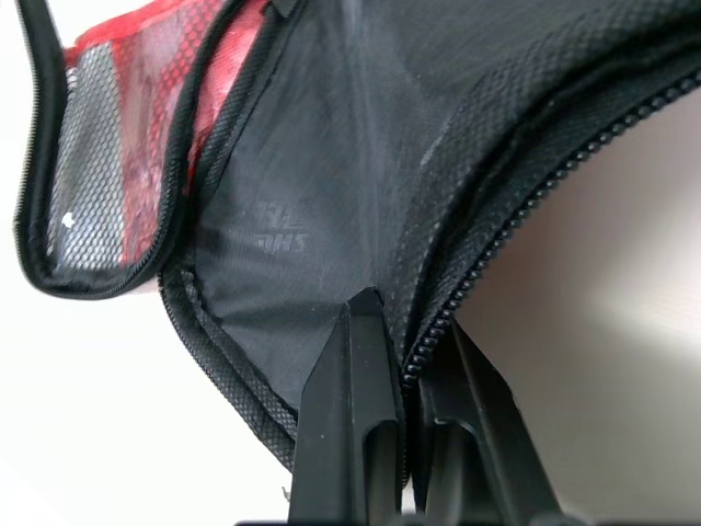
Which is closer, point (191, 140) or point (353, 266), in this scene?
point (353, 266)

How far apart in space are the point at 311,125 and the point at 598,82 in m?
0.084

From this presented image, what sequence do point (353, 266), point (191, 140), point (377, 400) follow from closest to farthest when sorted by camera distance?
point (377, 400)
point (353, 266)
point (191, 140)

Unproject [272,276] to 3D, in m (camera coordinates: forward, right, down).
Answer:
(0.120, -0.020, 0.004)

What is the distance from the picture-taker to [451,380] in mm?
64

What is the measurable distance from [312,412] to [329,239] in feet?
0.189

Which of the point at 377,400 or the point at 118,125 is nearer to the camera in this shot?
the point at 377,400

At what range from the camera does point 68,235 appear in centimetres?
17.4

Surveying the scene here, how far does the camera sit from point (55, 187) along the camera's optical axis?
183 millimetres

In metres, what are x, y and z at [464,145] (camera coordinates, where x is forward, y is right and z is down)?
(0.064, 0.018, -0.017)

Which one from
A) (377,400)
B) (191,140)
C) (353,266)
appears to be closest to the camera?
(377,400)

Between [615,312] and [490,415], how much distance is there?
4.3cm

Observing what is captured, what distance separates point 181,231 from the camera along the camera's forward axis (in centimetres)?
14.3

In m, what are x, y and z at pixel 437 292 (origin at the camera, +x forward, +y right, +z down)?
(0.066, 0.014, 0.004)

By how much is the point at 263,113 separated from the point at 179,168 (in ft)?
0.108

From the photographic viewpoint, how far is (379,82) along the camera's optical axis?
0.365 feet

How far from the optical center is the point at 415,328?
0.223ft

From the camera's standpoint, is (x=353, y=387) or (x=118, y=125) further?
(x=118, y=125)

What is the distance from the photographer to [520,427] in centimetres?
6.0

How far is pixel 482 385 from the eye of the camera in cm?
6.4

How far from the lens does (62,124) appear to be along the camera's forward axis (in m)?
0.187

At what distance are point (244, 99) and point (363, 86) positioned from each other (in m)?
0.046
